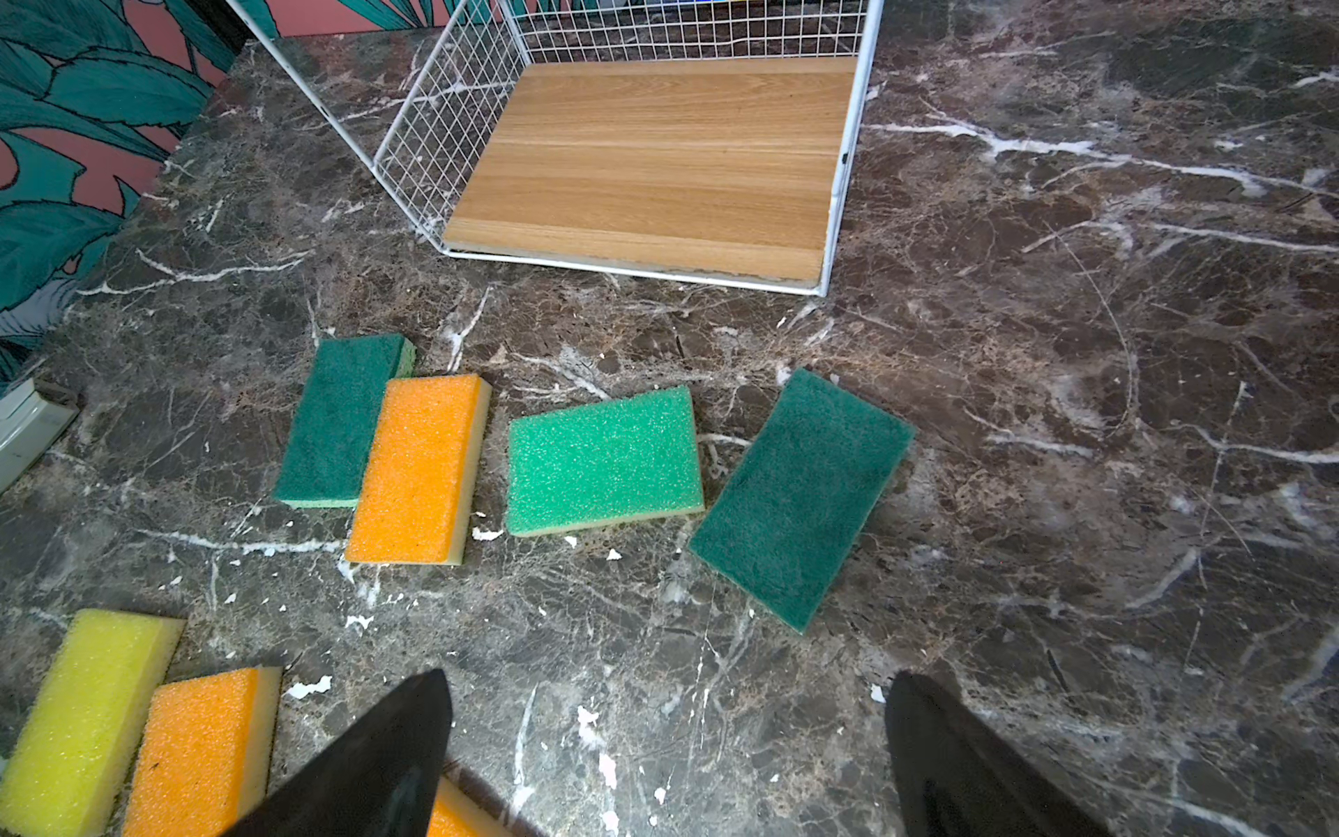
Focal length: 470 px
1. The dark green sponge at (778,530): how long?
about 11.3 cm
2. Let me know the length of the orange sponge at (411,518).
about 11.4 cm
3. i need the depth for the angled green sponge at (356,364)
about 34.3 cm
